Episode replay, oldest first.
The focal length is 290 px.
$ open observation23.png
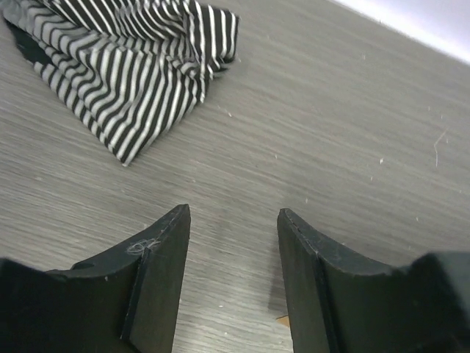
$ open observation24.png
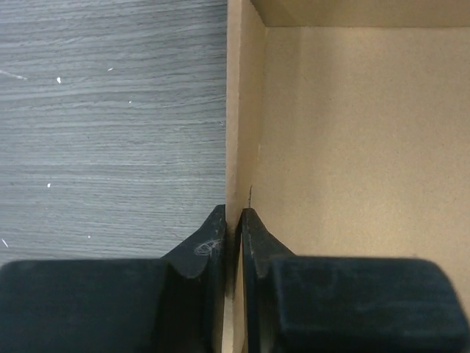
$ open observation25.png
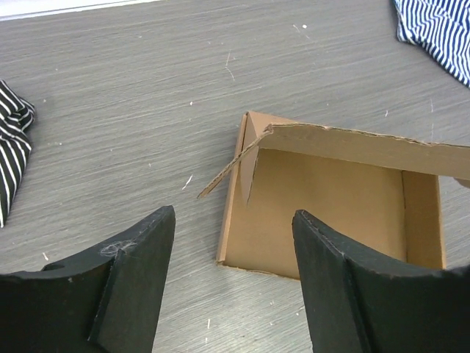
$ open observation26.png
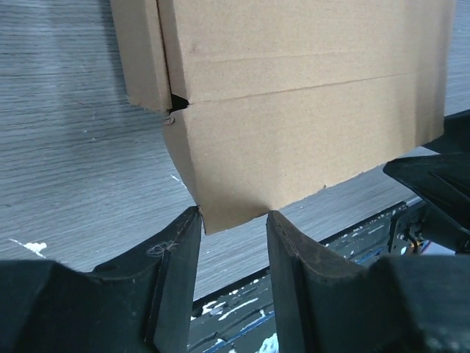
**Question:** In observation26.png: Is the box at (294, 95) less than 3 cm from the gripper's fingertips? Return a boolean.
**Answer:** False

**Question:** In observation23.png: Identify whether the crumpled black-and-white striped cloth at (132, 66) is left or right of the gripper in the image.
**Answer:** left

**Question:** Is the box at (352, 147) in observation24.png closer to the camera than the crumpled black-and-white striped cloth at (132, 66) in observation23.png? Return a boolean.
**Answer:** True

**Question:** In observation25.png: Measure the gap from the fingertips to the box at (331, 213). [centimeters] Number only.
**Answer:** 28.1

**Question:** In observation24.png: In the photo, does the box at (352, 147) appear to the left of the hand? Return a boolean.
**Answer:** False

